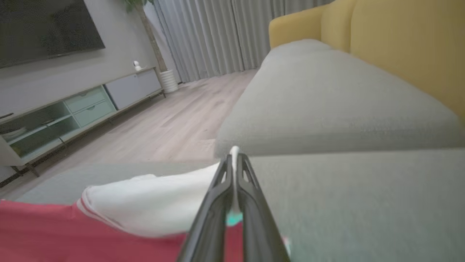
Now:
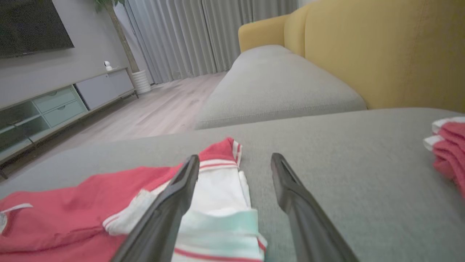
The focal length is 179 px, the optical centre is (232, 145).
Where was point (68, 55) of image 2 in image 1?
[99, 56]
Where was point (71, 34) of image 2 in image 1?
[103, 35]
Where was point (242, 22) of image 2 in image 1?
[273, 16]
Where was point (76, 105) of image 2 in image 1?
[105, 105]
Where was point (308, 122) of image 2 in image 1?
[406, 176]
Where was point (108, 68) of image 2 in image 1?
[137, 68]
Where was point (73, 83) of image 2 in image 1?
[103, 84]
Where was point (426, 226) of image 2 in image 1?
out of view
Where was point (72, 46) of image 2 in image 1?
[103, 47]
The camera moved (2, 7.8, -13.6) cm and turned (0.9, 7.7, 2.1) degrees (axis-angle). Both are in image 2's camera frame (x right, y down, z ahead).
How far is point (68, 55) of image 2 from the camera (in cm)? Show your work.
Same point in image 1: (99, 56)
Lens distortion: too large to triangulate
Depth by eye ~ 216.9 cm
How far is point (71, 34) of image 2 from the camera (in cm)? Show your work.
Same point in image 1: (103, 35)
Lens distortion: too large to triangulate
Depth by eye ~ 222.3 cm
